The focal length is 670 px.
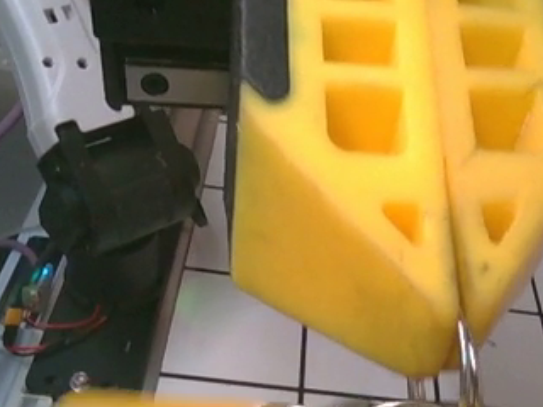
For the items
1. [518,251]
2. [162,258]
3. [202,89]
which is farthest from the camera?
[162,258]

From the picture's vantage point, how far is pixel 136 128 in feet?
1.37

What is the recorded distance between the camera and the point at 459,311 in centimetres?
7.5

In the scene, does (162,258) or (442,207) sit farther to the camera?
(162,258)

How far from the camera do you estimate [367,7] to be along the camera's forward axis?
0.09m

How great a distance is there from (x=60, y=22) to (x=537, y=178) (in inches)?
14.61

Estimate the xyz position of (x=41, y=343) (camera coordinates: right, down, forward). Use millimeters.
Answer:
(-152, 94, 458)

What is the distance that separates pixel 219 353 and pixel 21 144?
28.0 centimetres

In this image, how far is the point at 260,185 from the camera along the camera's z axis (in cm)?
8.7

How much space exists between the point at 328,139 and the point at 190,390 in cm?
40.0

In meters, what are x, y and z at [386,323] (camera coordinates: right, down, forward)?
(0.014, 0.015, 0.082)

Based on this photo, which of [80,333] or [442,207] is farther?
[80,333]

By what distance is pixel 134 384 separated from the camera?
44.6 cm

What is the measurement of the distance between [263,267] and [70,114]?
1.086 feet

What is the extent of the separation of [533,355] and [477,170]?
0.48 metres

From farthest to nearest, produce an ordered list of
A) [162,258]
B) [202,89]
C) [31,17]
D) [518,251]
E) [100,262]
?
[162,258] > [100,262] > [31,17] > [202,89] > [518,251]

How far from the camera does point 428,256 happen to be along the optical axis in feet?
0.25

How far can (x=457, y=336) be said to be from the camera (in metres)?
0.08

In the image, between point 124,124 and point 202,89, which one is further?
point 124,124

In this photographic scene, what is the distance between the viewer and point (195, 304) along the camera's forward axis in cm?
50.9

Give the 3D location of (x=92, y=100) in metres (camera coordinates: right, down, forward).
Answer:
(-0.102, -0.059, 0.407)

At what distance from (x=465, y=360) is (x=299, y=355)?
0.42 m

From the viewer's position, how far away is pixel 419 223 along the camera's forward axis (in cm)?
7.9
